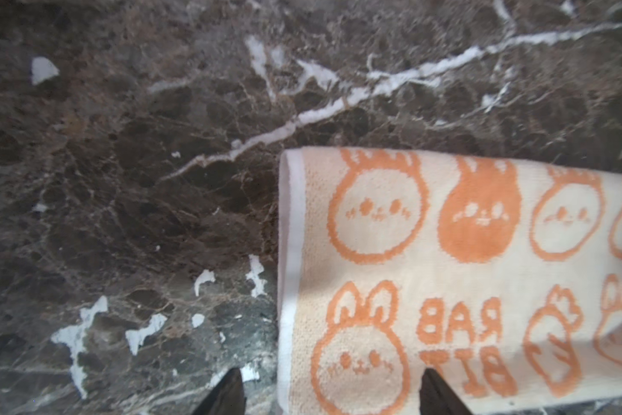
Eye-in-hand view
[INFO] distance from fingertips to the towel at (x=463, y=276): 9.5 cm
